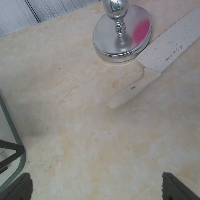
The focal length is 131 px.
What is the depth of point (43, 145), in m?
0.295
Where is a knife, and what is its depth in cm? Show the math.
Location: (174, 43)
Opposite edges: (148, 45), (168, 66)
Size in the image = sqrt((168 - 148)^2 + (66 - 45)^2) = 29 px
Real size: about 6.3 cm
Distance = focal length * real size / size in the image = 131 * 6.3 / 29 = 28.5 cm
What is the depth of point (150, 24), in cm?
29.7
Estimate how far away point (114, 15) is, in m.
0.261
